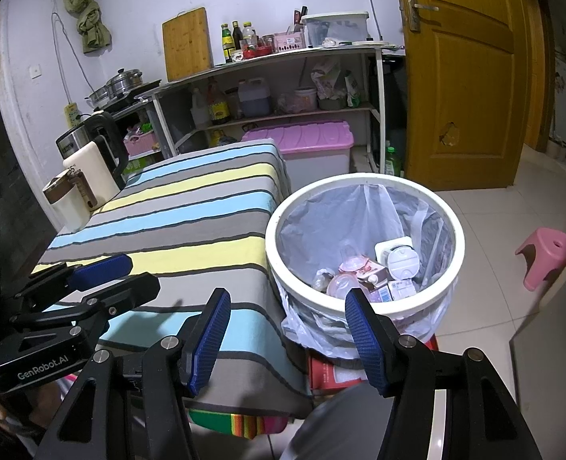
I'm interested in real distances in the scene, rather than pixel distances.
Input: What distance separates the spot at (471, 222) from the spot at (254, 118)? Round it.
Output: about 48 in
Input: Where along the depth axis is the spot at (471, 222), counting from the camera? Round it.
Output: about 36 in
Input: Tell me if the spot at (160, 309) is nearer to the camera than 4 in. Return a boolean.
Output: false
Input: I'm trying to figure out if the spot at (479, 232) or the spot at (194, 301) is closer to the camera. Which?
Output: the spot at (194, 301)
